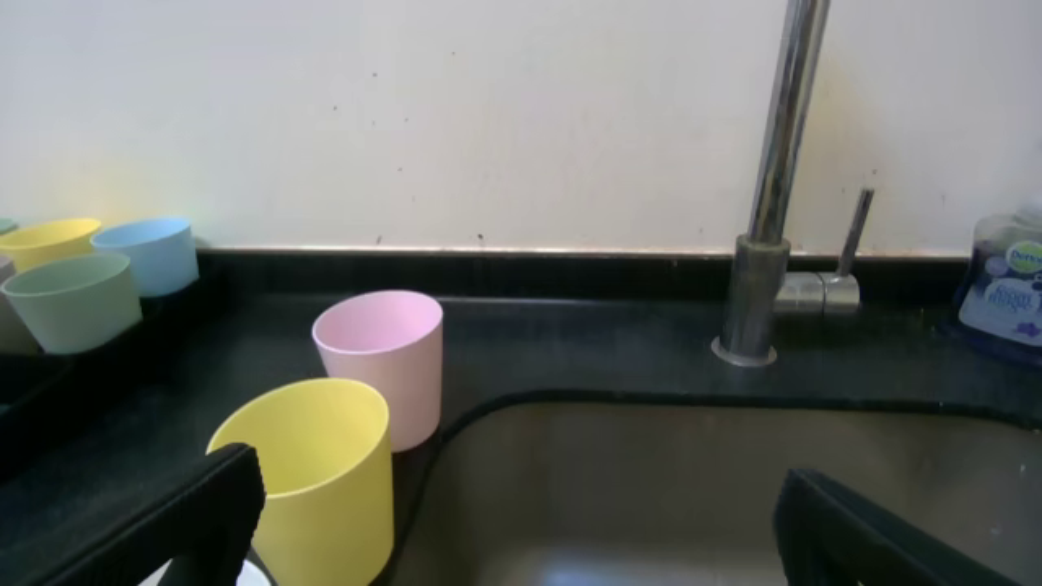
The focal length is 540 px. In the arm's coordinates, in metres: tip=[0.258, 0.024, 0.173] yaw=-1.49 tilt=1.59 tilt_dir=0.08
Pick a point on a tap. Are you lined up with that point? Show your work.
Tap: pixel (780, 181)
Going straight down, the gripper lands: below the image
Error right in the image ≈ 0.166 m
Error up in the image ≈ 0.279 m
Image right, in the arm's axes = (cos(yaw), sin(yaw)) = (cos(-1.49), sin(-1.49)) = (0.081, -0.997)
Image up, in the arm's axes = (-sin(yaw), cos(yaw)) = (0.997, 0.081)
Move = error right * image right + error up * image up = 0.166 * (0.081, -0.997) + 0.279 * (0.997, 0.081) = (0.292, -0.143) m
Target = tip + move = (0.258, 0.024) + (0.292, -0.143) = (0.550, -0.119) m
Distance to move = sqrt(0.292^2 + (-0.143)^2) = 0.325 m
Lined up (within 0.02 m)? 0.325 >= 0.02, so no
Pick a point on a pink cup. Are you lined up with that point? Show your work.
Pink cup: pixel (378, 358)
Going straight down, the gripper lands: below the image
Error right in the image ≈ -0.086 m
Error up in the image ≈ 0.174 m
Image right, in the arm's axes = (cos(yaw), sin(yaw)) = (cos(-1.49), sin(-1.49)) = (0.081, -0.997)
Image up, in the arm's axes = (-sin(yaw), cos(yaw)) = (0.997, 0.081)
Move = error right * image right + error up * image up = -0.086 * (0.081, -0.997) + 0.174 * (0.997, 0.081) = (0.167, 0.100) m
Target = tip + move = (0.258, 0.024) + (0.167, 0.100) = (0.425, 0.124) m
Distance to move = sqrt(0.167^2 + 0.100^2) = 0.195 m
Lined up (within 0.02 m)? 0.195 >= 0.02, so no
